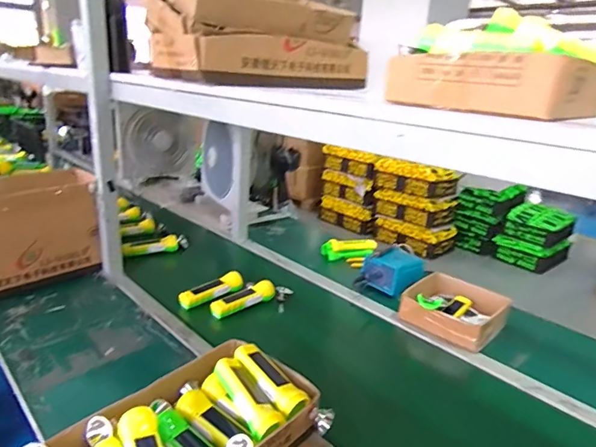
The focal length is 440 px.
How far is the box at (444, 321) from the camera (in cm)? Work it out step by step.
Edge pixels: (403, 292), (501, 329)
Real size ≈ 26.2 cm
Size in the image = sqrt((501 - 403)^2 + (329 - 292)^2) = 105 px
Depth = focal length * real size / size in the image = 440 * 26.2 / 105 = 109.8 cm
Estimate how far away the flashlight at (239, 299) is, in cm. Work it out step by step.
Edge pixels: (212, 314), (275, 286)
Real size ≈ 17.2 cm
Size in the image = sqrt((275 - 212)^2 + (314 - 286)^2) = 69 px
Depth = focal length * real size / size in the image = 440 * 17.2 / 69 = 109.7 cm
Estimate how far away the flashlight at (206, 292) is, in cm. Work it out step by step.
Edge pixels: (179, 304), (242, 277)
Real size ≈ 18.0 cm
Size in the image = sqrt((242 - 179)^2 + (304 - 277)^2) = 69 px
Depth = focal length * real size / size in the image = 440 * 18.0 / 69 = 114.8 cm
